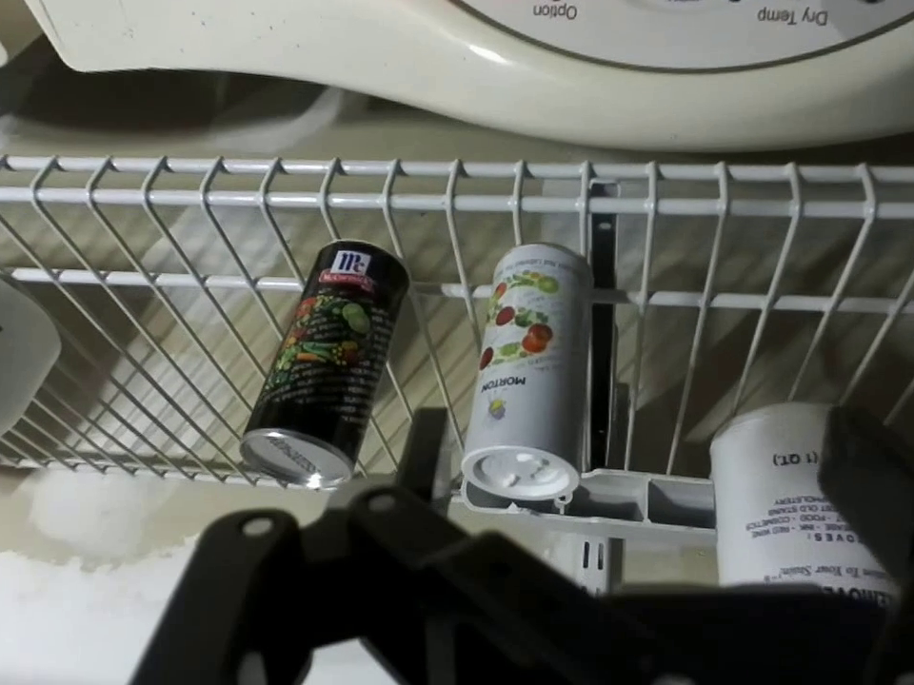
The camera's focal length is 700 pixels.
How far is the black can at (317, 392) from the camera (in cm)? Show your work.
Physical span ≈ 9.8 cm
Edge pixels: (288, 483), (367, 243)
Span in pixels = √((367 − 288)² + (483 − 243)²) = 253 px
Depth = focal length × physical span / span in pixels = 700 × 9.8 / 253 = 27.1 cm
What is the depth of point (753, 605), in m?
0.093
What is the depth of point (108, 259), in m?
0.321
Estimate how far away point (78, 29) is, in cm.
49.1
